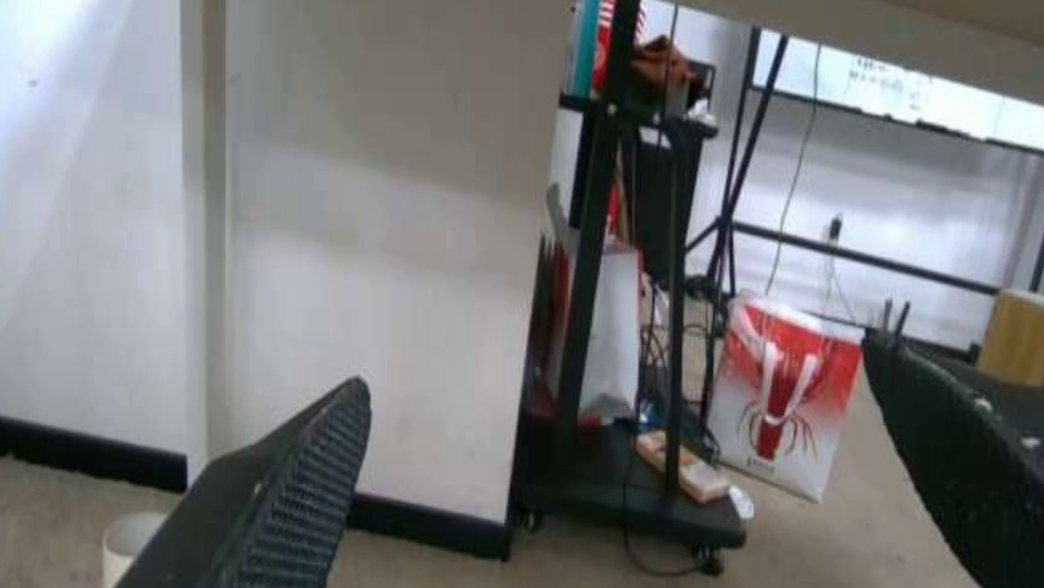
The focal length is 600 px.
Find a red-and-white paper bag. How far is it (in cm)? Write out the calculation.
Position in the image: (788, 393)
Opposite edges: (716, 378), (845, 414)
Size in pixels = sqrt((845 - 716)^2 + (414 - 378)^2) = 134 px
Physical size ≈ 28.9 cm
Distance from the camera = focal length * physical size / size in pixels = 600 * 28.9 / 134 = 129.4 cm
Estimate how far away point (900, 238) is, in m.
2.981
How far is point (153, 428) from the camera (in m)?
0.911
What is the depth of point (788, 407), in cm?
134.8
